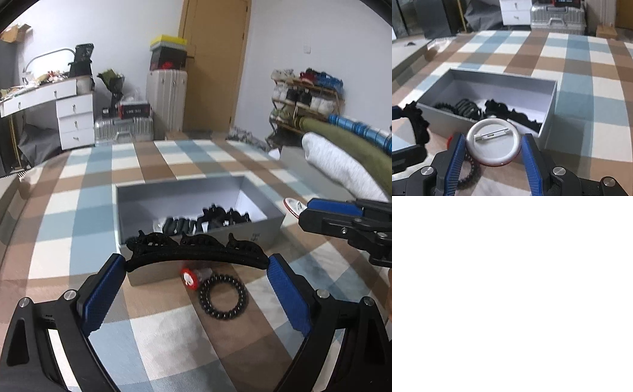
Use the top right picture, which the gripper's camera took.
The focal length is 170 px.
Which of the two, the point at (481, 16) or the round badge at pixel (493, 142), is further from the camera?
The point at (481, 16)
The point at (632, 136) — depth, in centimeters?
Around 21.1 centimeters
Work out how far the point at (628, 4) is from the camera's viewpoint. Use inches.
Around 58.0 inches
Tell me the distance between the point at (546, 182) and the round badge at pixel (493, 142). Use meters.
Around 0.057 meters
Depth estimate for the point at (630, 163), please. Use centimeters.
Around 18.0 centimeters
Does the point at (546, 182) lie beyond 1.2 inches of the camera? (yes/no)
Yes
